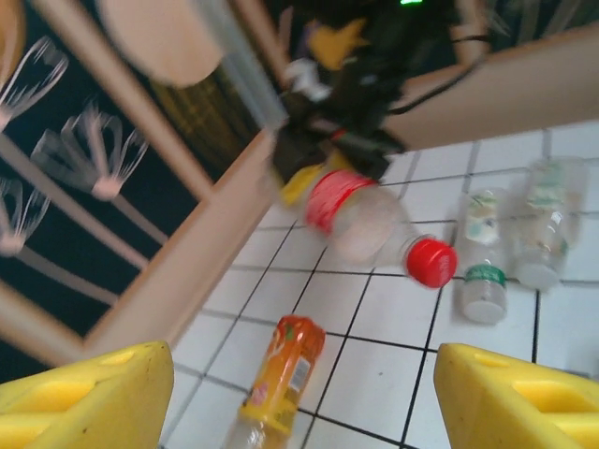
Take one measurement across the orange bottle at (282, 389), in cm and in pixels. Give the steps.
True size ≈ 5.3 cm
Endpoints: (255, 379), (300, 397)
Size in the image = √((300 − 255)² + (397 − 379)²) = 48 px
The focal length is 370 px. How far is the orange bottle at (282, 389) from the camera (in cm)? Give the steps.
Distance from the camera = focal length × true size / size in the image = 370 × 5.3 / 48 = 40.9 cm
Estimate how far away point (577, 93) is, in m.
0.565
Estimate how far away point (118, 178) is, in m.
0.589
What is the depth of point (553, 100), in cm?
58.6
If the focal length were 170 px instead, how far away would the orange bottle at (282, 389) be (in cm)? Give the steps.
Distance from the camera = focal length × true size / size in the image = 170 × 5.3 / 48 = 18.8 cm
